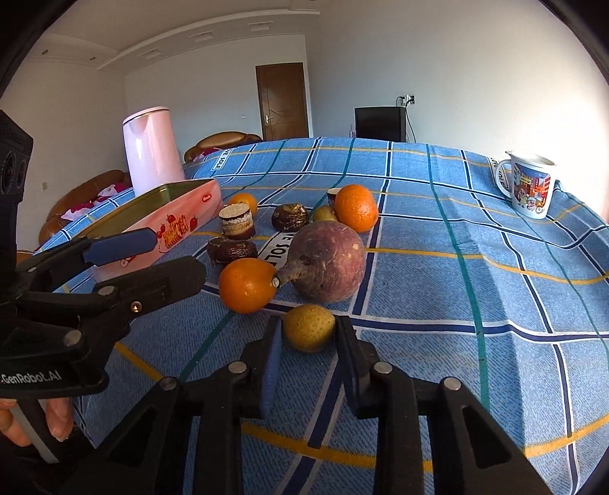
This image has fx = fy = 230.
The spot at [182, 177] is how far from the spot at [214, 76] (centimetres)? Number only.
418.9
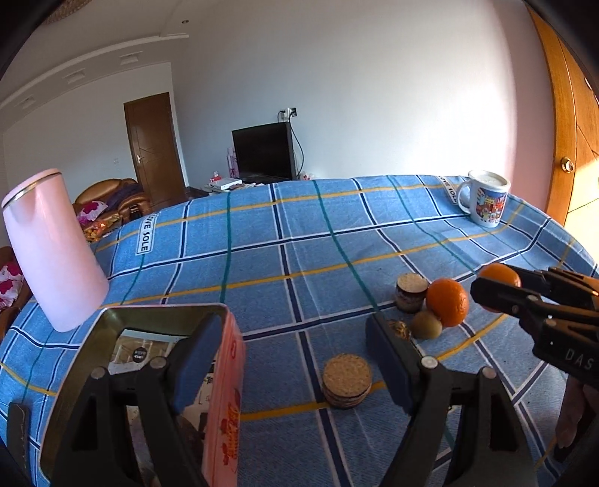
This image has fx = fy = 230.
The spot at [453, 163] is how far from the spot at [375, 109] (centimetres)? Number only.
53.0
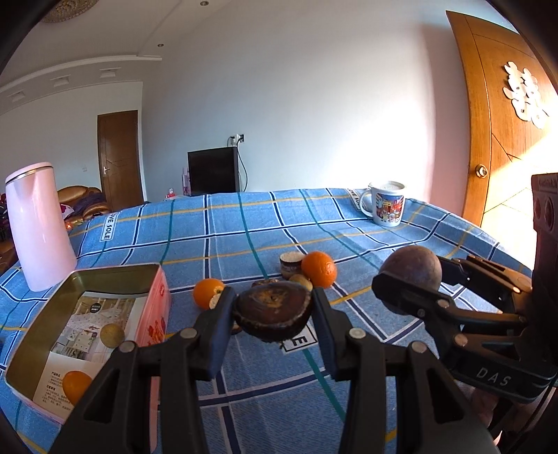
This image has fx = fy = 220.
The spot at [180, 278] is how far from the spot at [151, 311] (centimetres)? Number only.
11.6
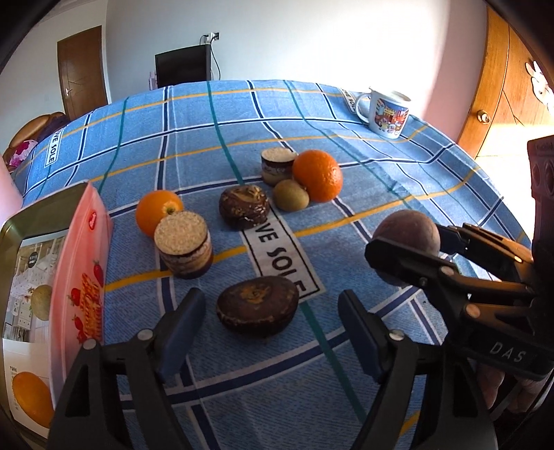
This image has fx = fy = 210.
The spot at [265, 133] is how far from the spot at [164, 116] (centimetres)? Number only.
16.7
